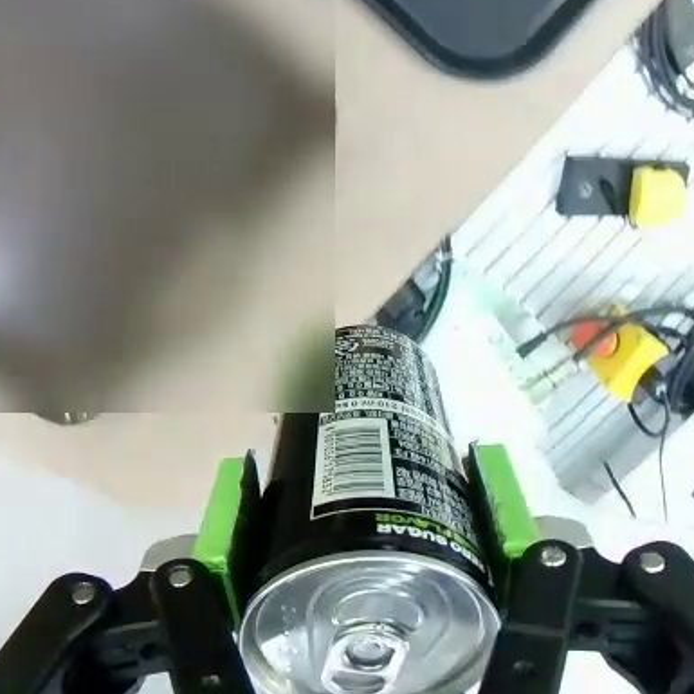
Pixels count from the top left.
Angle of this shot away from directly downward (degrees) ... 38
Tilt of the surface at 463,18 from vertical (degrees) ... 89
